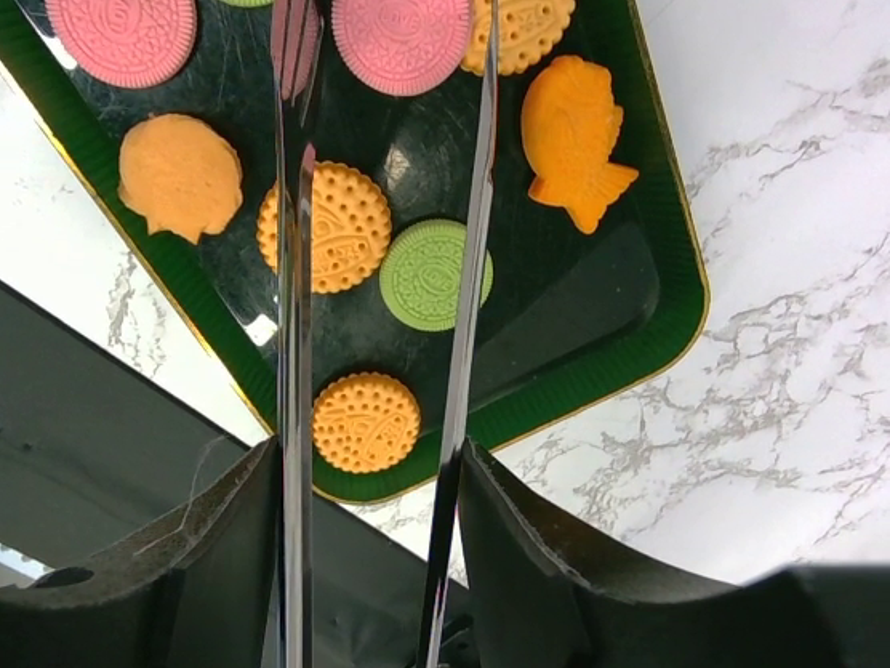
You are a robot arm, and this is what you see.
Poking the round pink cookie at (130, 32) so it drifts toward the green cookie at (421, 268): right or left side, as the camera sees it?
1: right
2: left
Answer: 2
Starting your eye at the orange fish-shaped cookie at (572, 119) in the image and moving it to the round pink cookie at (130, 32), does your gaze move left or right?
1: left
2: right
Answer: 1
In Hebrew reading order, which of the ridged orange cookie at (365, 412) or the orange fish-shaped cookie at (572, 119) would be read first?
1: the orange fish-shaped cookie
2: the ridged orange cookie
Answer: 1
